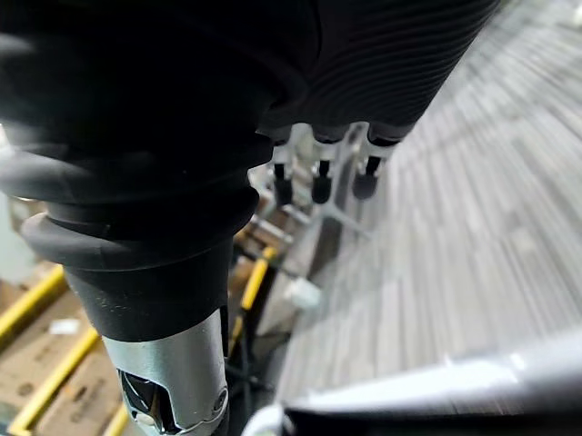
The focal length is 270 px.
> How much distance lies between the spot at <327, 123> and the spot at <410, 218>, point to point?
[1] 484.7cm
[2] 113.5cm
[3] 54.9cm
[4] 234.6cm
[2]
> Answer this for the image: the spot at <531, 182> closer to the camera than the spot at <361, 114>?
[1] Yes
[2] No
[2]
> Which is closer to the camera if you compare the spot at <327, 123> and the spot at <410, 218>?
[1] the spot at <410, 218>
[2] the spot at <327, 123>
[2]
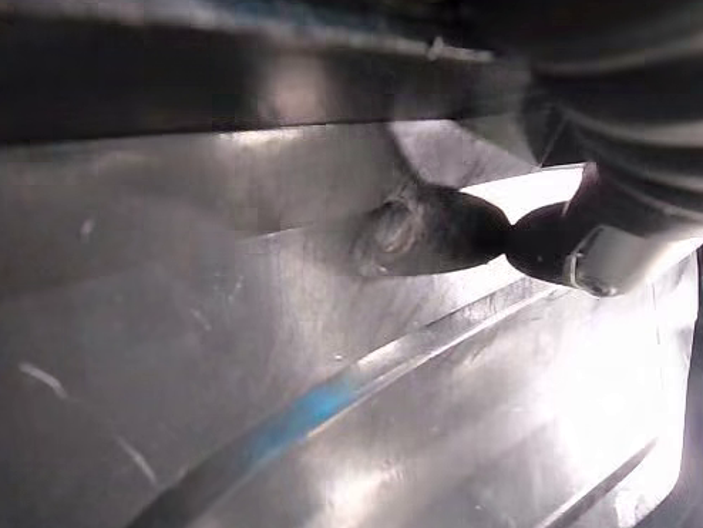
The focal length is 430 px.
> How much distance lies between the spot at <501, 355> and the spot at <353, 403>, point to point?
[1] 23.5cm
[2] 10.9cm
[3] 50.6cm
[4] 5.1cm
[4]
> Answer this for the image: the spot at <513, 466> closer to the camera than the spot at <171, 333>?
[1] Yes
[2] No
[2]
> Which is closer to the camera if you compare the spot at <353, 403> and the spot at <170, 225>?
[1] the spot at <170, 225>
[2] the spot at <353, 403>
[1]
